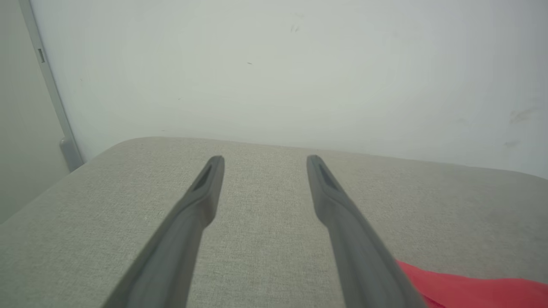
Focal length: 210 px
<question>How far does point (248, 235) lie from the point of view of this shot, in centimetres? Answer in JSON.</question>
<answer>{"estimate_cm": 26.2}</answer>
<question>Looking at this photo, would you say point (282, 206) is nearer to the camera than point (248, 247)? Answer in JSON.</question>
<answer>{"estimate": false}</answer>
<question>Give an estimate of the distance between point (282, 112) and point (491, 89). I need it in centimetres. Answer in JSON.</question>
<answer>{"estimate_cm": 59.6}</answer>
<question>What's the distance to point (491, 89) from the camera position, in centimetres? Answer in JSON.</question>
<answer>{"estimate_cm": 56.4}</answer>
